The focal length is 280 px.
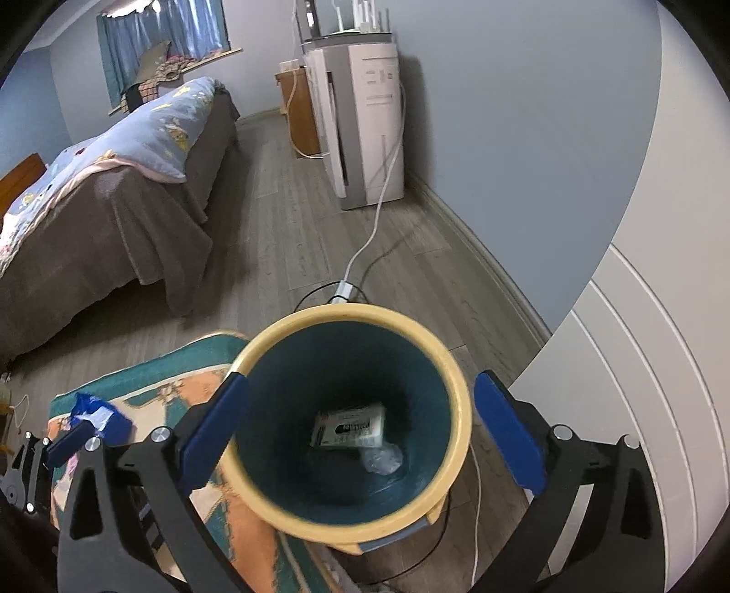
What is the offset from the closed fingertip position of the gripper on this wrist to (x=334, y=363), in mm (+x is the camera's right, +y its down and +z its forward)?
(-39, 57, 266)

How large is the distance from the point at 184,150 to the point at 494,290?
104.3 centimetres

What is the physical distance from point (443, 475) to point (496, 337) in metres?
0.444

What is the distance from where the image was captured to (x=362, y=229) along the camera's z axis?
87.2 centimetres

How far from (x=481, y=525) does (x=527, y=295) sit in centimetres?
47.7

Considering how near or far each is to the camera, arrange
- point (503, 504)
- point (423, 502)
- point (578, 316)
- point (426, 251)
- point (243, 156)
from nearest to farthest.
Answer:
point (423, 502)
point (578, 316)
point (503, 504)
point (426, 251)
point (243, 156)

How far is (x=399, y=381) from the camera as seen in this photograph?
0.391 meters

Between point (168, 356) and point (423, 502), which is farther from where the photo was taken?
point (168, 356)

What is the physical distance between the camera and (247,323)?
0.676 m

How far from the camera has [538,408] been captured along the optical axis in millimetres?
314

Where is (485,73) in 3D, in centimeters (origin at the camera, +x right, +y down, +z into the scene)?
(25.2, -45.7, 38.8)

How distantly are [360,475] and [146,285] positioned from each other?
0.973 meters

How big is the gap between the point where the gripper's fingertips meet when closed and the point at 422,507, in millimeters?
162

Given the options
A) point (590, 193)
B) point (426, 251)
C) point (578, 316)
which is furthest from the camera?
point (426, 251)

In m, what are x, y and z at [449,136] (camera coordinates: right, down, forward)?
(0.234, -0.432, 0.634)

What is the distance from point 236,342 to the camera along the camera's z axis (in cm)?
36.8

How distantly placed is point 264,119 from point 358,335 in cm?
289.4

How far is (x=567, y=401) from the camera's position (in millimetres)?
253

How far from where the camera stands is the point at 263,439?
12.25 inches

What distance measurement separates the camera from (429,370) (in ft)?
1.002

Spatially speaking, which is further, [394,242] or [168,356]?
[394,242]

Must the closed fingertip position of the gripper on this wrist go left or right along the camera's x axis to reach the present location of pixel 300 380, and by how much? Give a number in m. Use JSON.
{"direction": "left", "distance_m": 0.089}

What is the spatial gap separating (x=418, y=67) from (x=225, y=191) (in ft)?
3.484

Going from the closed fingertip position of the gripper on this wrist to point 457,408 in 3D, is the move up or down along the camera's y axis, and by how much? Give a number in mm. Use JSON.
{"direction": "down", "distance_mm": 71}

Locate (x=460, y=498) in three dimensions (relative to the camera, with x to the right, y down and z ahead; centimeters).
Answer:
(17.4, 35.2, 37.9)

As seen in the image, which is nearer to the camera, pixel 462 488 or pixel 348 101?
pixel 462 488

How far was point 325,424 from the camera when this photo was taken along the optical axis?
1.496 feet
